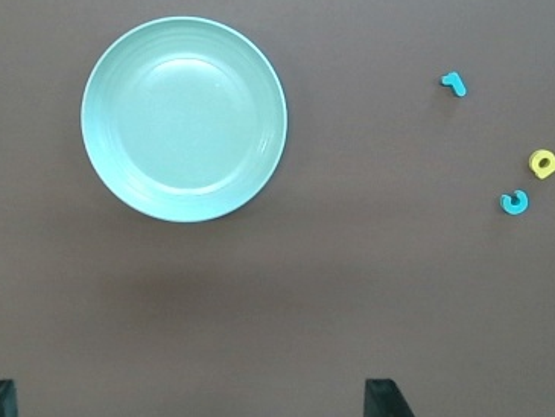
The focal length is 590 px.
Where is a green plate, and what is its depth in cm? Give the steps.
Position in the image: (183, 117)
Endpoints: (79, 120), (288, 120)
Span in pixels = 288 − 79 = 209 px
Real span ≈ 20.0 cm
Depth = focal length × real span / span in pixels = 590 × 20.0 / 209 = 56.5 cm
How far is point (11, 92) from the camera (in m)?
0.59
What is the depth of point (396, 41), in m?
0.57
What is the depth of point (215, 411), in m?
0.64
